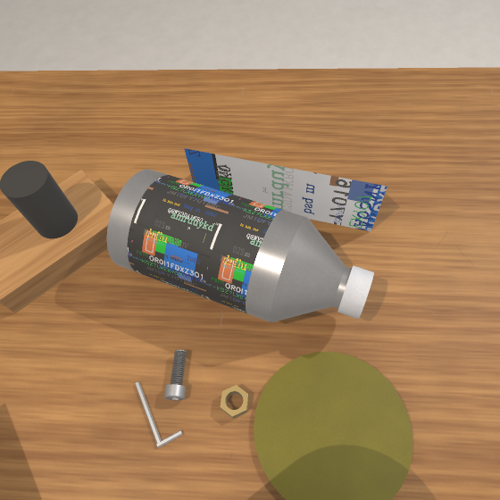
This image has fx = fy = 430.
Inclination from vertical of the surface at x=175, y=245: 50°
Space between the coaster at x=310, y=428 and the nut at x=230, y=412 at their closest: 5 mm
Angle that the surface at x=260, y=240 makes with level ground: 9°
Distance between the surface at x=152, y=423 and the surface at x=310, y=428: 95 mm
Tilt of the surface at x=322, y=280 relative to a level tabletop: 42°
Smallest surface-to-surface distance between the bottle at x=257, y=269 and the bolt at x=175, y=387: 36 mm
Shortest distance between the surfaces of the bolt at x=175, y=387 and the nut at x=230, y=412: 23 mm
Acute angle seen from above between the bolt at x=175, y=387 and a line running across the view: 87°
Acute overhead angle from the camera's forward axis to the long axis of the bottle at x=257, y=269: 63°
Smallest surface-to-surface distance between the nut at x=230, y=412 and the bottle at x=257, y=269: 43 mm
